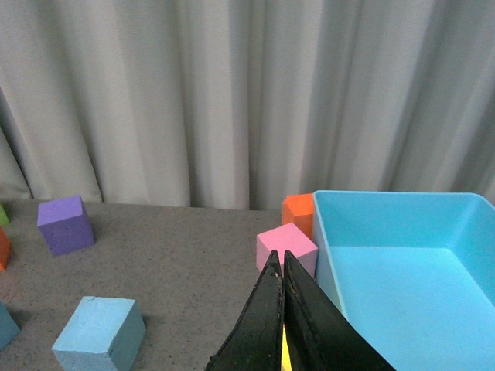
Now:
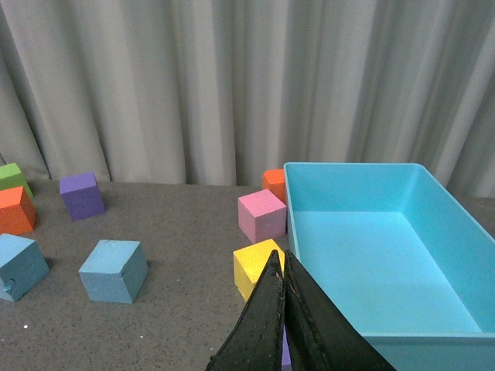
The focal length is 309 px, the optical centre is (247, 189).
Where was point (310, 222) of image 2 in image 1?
[344, 261]
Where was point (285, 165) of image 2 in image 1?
[315, 193]
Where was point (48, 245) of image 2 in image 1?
[21, 291]
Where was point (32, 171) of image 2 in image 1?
[10, 188]
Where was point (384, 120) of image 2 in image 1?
[424, 135]
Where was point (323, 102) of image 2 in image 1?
[355, 114]
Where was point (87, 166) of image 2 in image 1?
[74, 185]
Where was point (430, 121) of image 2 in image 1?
[481, 138]
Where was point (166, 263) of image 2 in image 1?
[168, 320]
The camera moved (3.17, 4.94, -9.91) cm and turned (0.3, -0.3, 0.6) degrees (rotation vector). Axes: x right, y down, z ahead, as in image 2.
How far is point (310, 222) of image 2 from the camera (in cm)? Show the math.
Same point in image 1: (344, 261)
Lens distortion: small
Without the rotation = (344, 261) rotated by (-0.3, 0.3, -0.6) degrees = (347, 262)
Shift in y = 262 - 222 = 40 px
Pixels from centre = 262 - 189 = 73 px
Depth = (focal length × move down - pixels from centre × move ahead) / shift = (309 × 4.94 - 73 × (-9.91)) / 40 = (1526.46 - (-723.43)) / 40 = 2249.89 / 40 = 56.2 cm
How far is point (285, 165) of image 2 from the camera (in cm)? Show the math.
Same point in image 1: (315, 193)
Lens distortion: small
Without the rotation = (315, 193) rotated by (-0.3, 0.3, -0.6) degrees = (317, 194)
Shift in x = 317 - 285 = 32 px
Pixels from centre = 317 - 247 = 70 px
Depth = (focal length × move right - pixels from centre × move ahead) / shift = (309 × 3.17 - 70 × (-9.91)) / 32 = (979.53 - (-693.7)) / 32 = 1673.23 / 32 = 52.3 cm
